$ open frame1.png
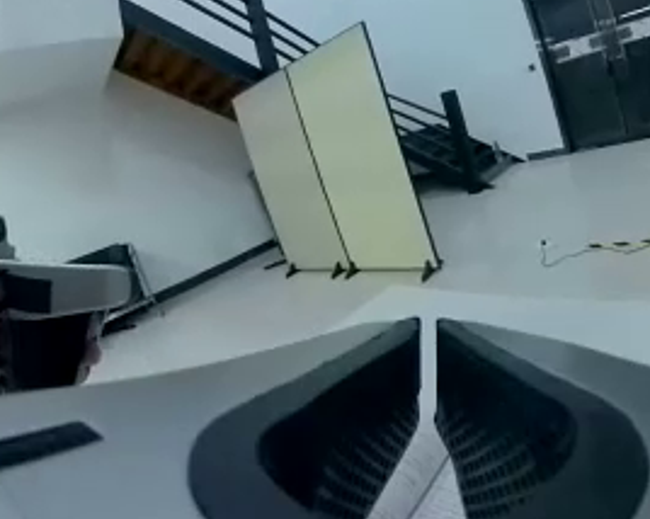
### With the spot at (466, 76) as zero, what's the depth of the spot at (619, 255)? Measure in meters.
-2.91

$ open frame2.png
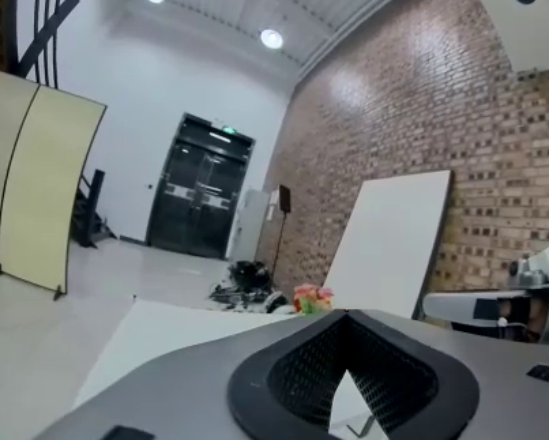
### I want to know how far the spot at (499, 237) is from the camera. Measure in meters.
0.69

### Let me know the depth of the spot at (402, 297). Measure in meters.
1.01

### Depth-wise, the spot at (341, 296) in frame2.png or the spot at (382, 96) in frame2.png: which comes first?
spot at (341, 296) in frame2.png

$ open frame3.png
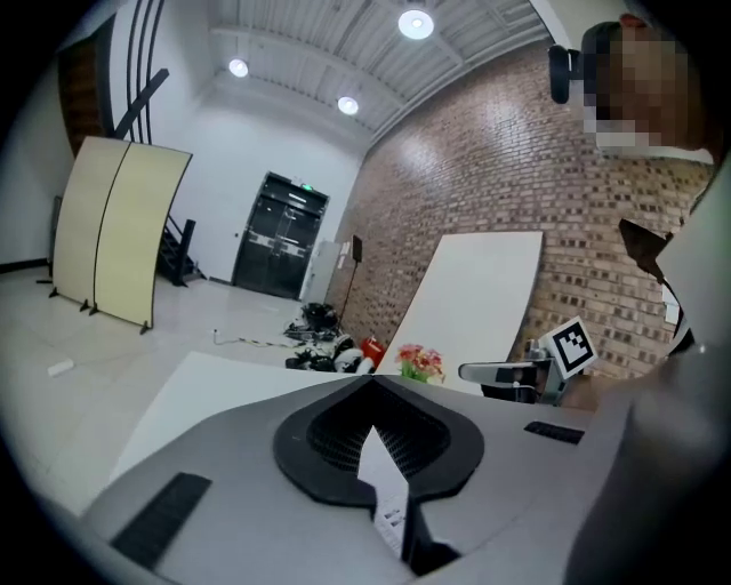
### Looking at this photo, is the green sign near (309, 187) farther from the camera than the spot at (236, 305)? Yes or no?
yes

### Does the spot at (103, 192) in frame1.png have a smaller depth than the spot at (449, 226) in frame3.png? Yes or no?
no

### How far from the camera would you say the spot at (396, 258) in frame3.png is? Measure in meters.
2.23

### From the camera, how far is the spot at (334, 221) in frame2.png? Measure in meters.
2.27

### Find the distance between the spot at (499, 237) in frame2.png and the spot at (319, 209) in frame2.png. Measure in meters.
2.08

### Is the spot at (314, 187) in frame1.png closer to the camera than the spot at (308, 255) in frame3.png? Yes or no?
yes

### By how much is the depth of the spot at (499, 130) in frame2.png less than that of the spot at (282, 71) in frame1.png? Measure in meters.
2.07

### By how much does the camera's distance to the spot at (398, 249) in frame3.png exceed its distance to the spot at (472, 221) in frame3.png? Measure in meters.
0.86

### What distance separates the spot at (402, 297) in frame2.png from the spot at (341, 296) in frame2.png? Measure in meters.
0.55

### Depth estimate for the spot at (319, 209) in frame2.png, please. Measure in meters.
2.65

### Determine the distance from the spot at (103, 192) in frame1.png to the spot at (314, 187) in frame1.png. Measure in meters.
2.53

